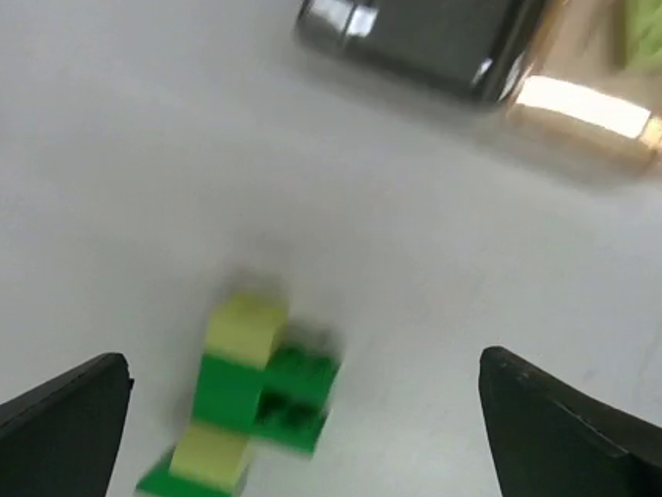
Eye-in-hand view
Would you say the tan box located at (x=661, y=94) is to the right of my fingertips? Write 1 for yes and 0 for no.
1
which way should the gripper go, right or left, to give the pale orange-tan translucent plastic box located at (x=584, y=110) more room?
left
